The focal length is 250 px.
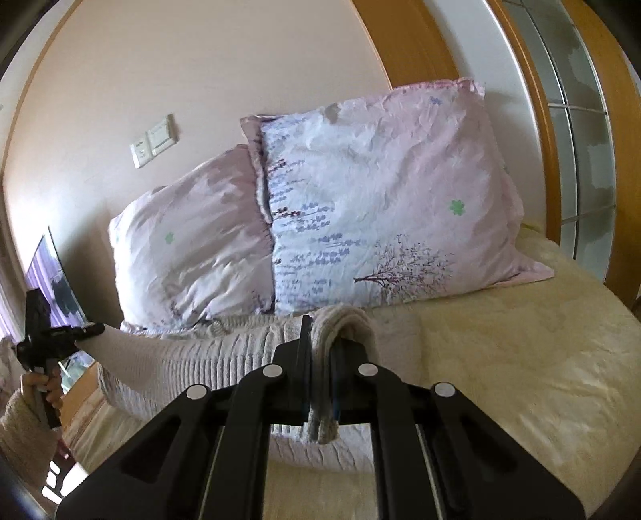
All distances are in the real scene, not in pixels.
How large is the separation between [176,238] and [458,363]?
1.668ft

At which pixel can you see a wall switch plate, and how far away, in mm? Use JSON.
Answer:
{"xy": [154, 141], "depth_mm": 488}

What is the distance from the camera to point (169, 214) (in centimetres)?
42.6

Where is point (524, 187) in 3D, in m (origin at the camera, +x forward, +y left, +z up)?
(0.439, -0.509, 0.180)

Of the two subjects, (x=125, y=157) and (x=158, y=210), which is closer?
(x=158, y=210)

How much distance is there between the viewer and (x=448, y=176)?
0.301 metres

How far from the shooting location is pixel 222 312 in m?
0.434

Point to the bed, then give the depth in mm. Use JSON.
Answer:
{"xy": [521, 359], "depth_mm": 191}

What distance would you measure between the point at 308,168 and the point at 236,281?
0.235 metres

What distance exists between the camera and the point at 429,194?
1.010 ft

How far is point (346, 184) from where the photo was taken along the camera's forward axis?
0.353m

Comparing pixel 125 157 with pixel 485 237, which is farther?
pixel 125 157

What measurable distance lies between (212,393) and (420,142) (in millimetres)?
380

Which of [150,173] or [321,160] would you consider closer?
[321,160]

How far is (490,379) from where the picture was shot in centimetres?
19.2

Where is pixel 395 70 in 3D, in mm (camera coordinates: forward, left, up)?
(370, -149, 379)

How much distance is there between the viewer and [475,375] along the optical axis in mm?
206

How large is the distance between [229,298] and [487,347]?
417 mm

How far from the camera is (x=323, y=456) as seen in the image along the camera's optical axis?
0.570ft
